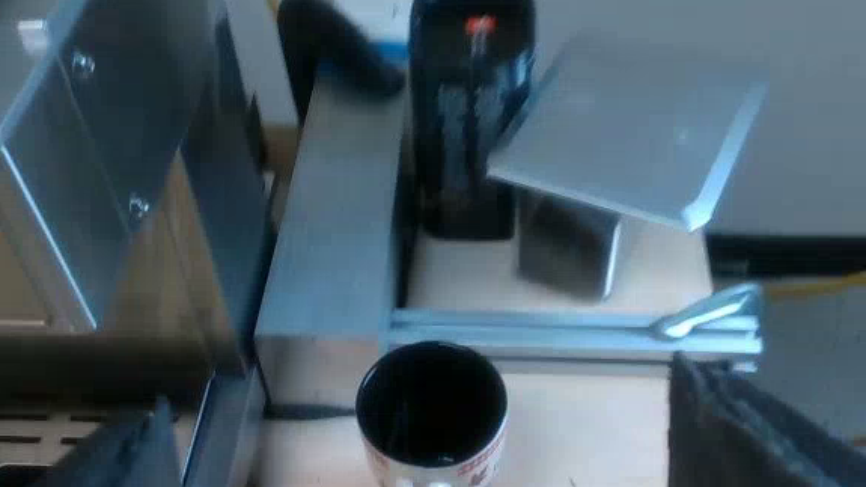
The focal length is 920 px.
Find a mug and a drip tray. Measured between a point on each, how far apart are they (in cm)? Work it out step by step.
Mug: pixel (433, 409), depth ≈ 54.2 cm
Drip tray: pixel (8, 447), depth ≈ 55.0 cm
Difference in the image plane ≈ 25.3 cm
Depth difference = 55.0 - 54.2 = 0.8 cm
Straight-line distance = √(difference in the image plane² + depth difference²) = √(25.3² + 0.8²) = 25.3 cm
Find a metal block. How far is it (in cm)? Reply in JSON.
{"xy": [339, 214], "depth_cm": 63.1}
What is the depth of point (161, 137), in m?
0.417
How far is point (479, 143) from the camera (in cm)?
65.2
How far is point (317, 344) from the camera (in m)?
0.569
